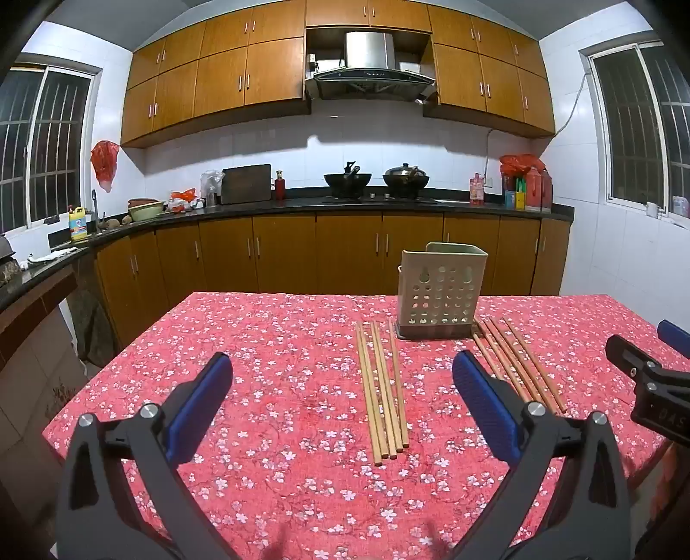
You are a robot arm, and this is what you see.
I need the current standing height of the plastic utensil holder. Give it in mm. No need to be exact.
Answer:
141
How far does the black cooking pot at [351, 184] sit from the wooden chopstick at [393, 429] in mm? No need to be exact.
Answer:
1559
